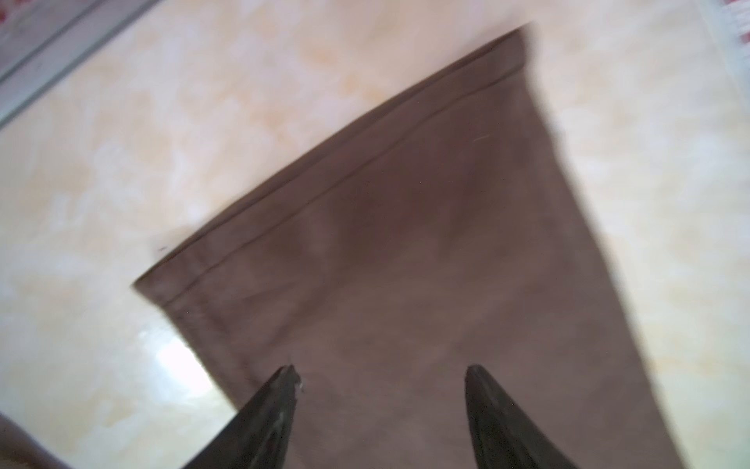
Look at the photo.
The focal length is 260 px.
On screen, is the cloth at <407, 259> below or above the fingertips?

above

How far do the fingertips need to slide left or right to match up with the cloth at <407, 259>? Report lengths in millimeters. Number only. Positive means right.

15

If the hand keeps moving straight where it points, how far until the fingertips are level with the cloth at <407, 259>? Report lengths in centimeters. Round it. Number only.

6

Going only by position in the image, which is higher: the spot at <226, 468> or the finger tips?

the finger tips

